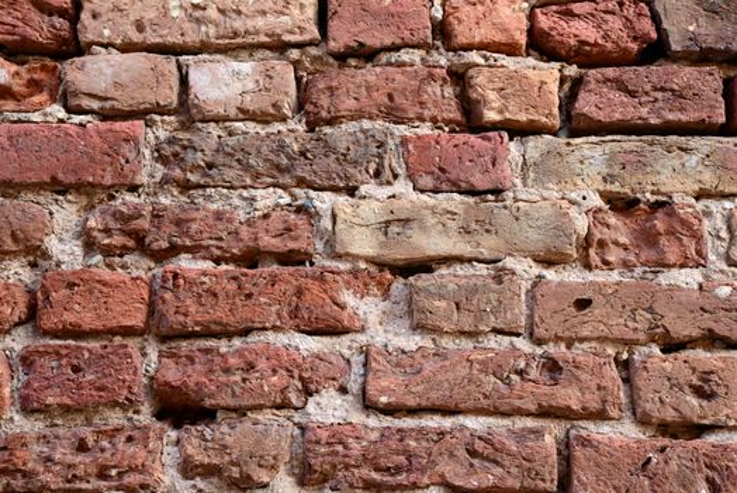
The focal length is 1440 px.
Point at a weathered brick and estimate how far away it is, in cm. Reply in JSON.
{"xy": [494, 383], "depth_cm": 141.7}
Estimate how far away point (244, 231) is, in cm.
145.6
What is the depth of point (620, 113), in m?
1.496
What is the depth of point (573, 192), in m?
1.479
